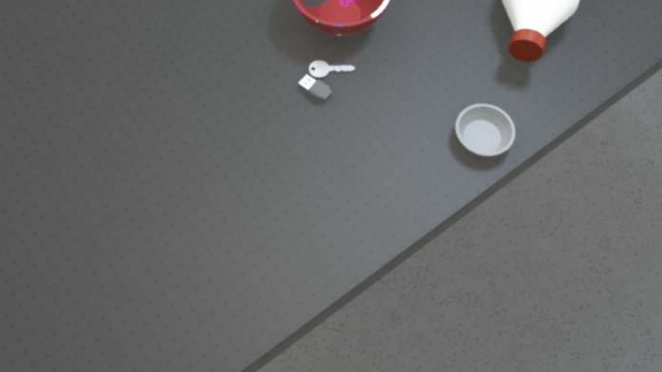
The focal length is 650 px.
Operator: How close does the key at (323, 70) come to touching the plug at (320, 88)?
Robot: 0.3 cm
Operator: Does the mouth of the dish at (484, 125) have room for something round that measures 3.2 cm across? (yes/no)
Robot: yes
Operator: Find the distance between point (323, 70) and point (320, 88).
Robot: 2.5 cm
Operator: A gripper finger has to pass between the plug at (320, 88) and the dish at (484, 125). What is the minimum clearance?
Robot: 11.3 cm
